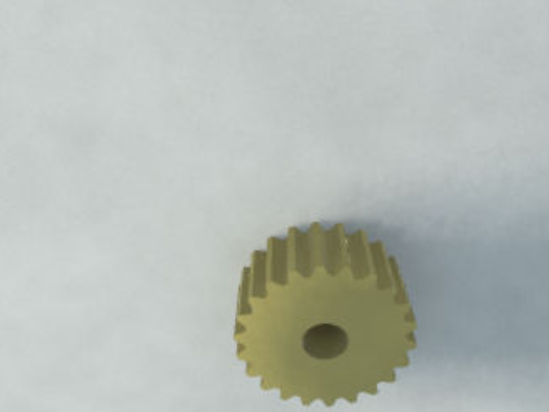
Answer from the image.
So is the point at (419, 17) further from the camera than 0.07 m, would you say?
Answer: Yes
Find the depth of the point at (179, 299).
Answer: From the viewpoint of this photo, the point at (179, 299) is 0.171 m away.
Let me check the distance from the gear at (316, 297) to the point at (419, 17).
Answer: Measured point to point, the gear at (316, 297) and the point at (419, 17) are 0.069 m apart.
